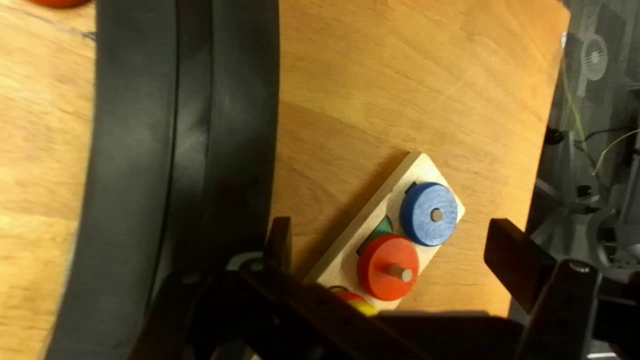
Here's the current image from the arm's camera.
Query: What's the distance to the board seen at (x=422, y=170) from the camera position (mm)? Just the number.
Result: 216
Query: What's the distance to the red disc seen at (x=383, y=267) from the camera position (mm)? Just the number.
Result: 195
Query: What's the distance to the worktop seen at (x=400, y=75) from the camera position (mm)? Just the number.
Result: 220
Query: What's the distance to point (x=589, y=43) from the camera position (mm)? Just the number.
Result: 1731
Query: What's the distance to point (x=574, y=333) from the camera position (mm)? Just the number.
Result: 80
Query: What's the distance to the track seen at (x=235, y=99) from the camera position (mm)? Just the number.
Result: 133
